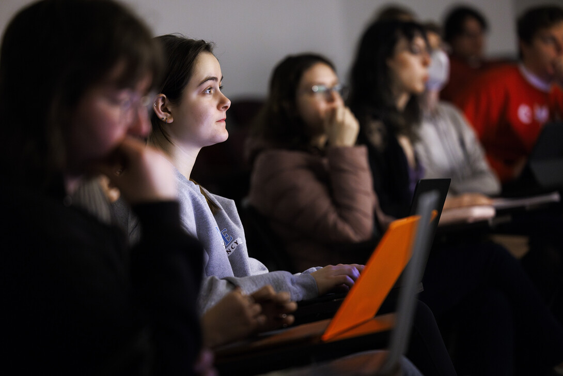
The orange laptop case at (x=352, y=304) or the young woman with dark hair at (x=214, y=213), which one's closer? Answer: orange laptop case
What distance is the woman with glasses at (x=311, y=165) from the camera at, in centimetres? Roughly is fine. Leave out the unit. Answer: 233
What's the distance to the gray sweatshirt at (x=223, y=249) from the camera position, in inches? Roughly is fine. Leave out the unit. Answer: 65
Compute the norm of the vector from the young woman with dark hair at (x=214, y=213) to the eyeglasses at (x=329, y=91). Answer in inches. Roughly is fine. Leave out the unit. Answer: 33
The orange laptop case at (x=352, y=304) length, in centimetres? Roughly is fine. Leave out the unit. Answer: 39
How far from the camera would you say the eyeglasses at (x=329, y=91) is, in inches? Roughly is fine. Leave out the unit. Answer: 96
